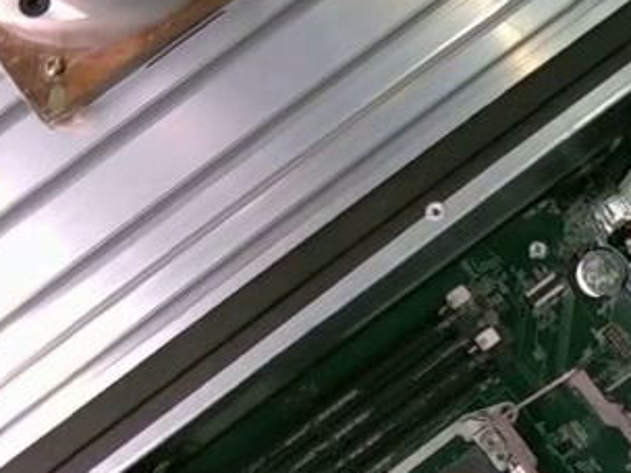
Could you check if point column 1, row 260 is closer to the camera than 20cm? (yes/no) -> no
What depth does the camera see point column 214, row 256 at? -> around 37.1cm
how far is it point column 1, row 260 to point column 341, row 206 -> around 15.5cm
